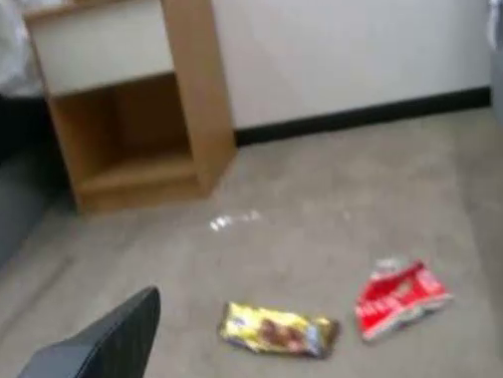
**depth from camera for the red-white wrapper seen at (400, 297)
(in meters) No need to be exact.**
0.81

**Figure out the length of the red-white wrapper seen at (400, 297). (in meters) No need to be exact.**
0.15

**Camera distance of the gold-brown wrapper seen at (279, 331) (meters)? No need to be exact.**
0.82

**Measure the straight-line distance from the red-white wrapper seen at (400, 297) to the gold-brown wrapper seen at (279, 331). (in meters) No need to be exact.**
0.20

